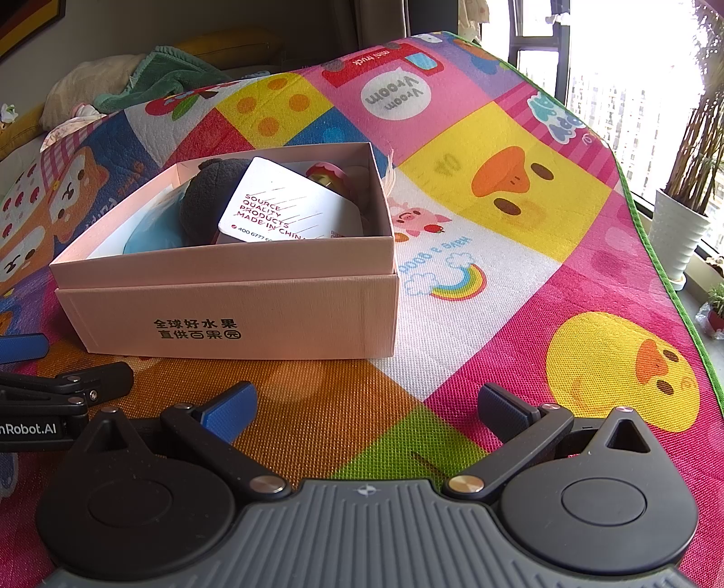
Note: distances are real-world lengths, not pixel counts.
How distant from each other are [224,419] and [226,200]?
0.133 m

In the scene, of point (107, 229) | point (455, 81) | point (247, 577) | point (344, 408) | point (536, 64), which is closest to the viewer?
point (247, 577)

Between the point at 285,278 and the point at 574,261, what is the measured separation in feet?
0.820

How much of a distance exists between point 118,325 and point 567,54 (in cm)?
282.3

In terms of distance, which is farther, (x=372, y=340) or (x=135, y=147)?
(x=135, y=147)

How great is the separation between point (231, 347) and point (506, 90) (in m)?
0.478

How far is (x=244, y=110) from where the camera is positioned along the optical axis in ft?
1.030

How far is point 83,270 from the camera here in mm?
130

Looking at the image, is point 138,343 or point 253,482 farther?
point 138,343

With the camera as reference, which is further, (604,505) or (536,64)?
(536,64)

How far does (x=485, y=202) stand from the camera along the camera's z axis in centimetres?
32.8

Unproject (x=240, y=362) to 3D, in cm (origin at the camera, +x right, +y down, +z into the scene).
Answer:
(-6.8, 3.1, 17.0)

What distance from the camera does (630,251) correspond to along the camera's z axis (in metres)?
0.264

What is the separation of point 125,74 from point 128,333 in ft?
3.176

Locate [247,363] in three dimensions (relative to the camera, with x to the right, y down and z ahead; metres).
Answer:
(-0.063, 0.031, 0.170)

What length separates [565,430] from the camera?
0.072 metres

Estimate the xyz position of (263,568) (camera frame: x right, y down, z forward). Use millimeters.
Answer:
(-14, 35, 34)

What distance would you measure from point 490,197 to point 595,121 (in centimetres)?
231.3

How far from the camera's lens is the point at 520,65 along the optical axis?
7.197ft

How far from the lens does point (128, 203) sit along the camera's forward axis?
203 millimetres

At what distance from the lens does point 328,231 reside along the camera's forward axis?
19.2 cm

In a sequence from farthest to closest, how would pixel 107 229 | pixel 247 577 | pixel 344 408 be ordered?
pixel 107 229, pixel 344 408, pixel 247 577

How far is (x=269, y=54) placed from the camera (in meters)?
0.742
